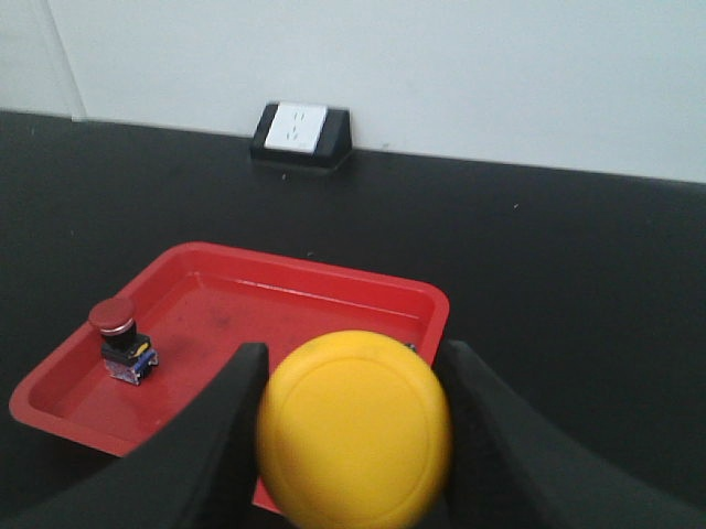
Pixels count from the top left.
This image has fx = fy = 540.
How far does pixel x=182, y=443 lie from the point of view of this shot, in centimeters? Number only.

7.8

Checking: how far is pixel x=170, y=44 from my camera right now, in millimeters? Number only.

962

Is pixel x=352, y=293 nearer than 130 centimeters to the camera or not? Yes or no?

Yes

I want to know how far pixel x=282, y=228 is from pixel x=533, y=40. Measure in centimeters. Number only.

43.2

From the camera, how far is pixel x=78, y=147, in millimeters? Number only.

1015

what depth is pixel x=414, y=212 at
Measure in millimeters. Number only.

764

